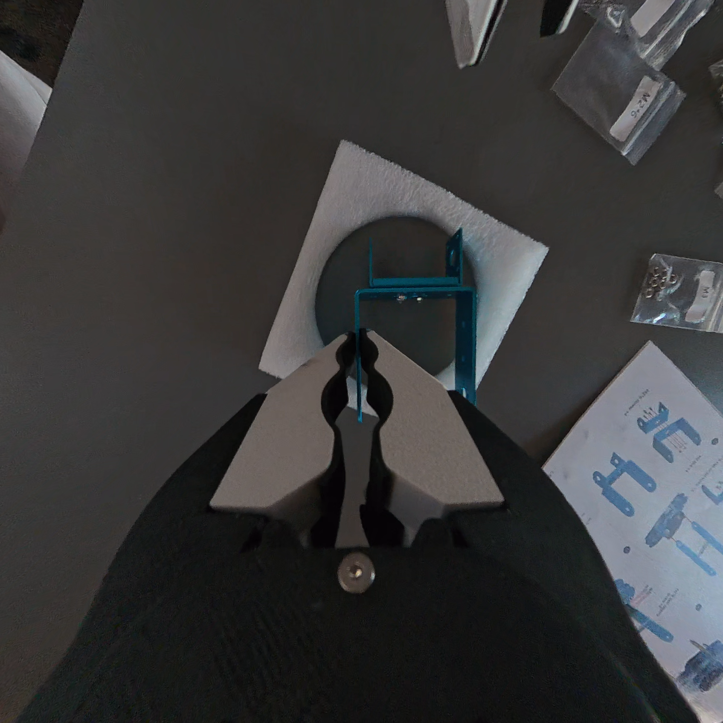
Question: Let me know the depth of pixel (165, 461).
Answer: 6.9 inches

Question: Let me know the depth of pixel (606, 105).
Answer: 6.1 inches

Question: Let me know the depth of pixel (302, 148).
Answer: 5.8 inches

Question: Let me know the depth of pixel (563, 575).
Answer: 2.1 inches

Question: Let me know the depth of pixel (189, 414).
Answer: 6.8 inches

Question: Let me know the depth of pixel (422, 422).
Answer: 3.3 inches

